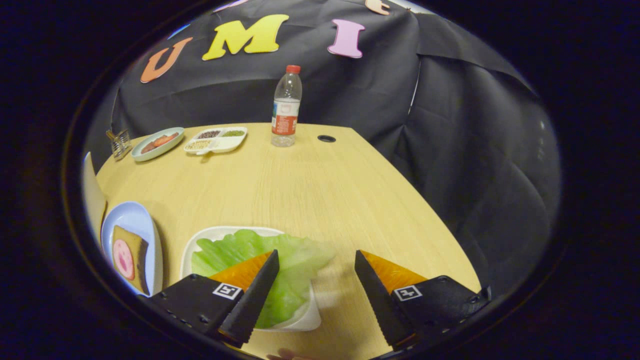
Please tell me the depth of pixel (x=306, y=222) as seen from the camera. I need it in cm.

21.1 cm

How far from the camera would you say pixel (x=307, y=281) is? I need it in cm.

13.2 cm

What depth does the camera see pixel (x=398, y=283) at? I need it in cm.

7.7 cm

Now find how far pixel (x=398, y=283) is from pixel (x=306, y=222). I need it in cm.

15.3 cm

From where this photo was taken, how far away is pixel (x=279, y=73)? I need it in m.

0.497 m

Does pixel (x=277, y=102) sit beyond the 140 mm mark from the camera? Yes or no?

yes

